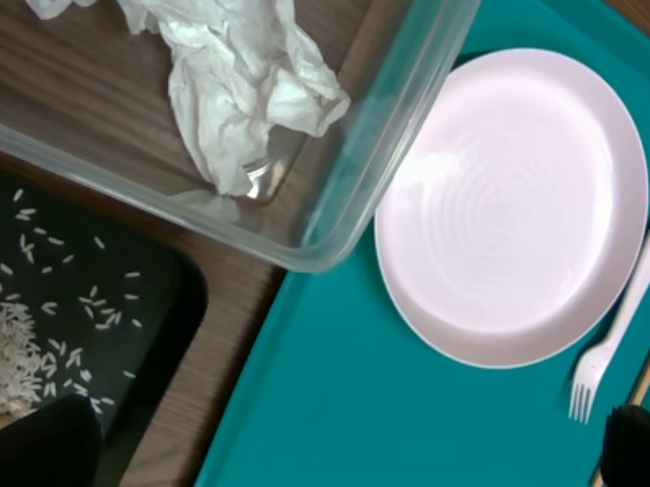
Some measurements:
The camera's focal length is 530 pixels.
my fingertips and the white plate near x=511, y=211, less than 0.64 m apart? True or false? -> true
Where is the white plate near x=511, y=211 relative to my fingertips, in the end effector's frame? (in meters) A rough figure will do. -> right: 0.10, down: 0.06 and forward: 0.23
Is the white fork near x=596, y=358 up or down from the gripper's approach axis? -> down
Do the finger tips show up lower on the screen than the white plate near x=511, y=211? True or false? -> true
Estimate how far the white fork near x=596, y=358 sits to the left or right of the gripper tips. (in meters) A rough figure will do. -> right: 0.17
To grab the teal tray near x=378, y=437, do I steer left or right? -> right
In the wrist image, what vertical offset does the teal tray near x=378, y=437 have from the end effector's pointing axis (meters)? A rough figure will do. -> down: 0.18
